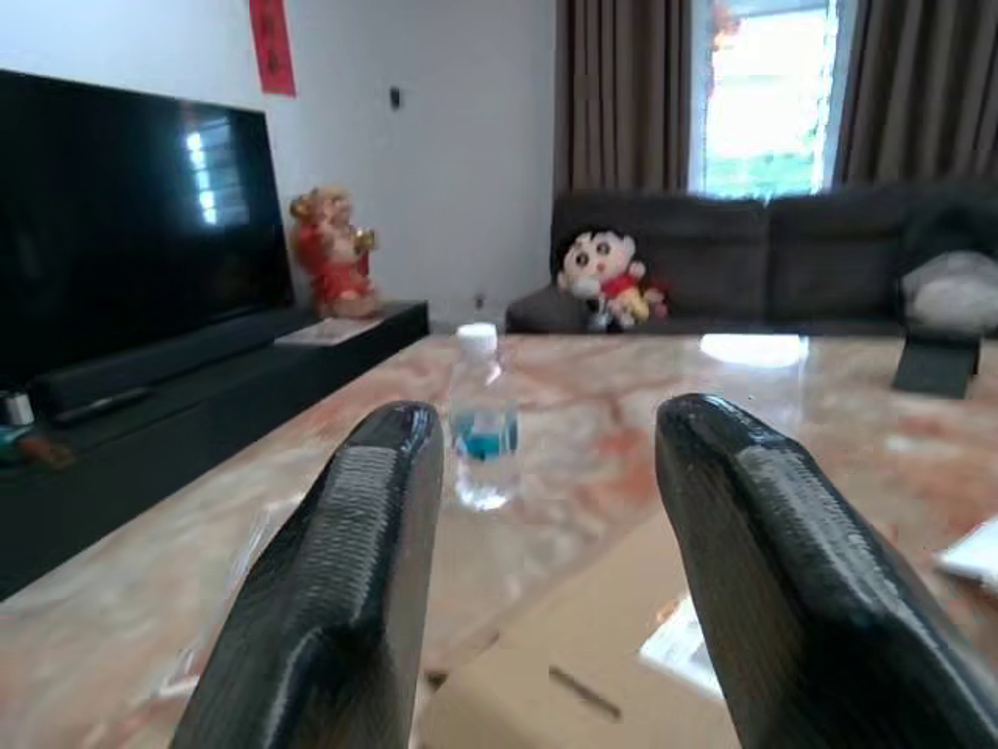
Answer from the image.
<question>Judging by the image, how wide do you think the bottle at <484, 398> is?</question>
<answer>around 50 mm</answer>
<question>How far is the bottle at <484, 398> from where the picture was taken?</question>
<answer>around 465 mm</answer>
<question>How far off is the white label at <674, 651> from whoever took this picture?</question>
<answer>around 309 mm</answer>
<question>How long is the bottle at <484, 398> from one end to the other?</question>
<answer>around 141 mm</answer>
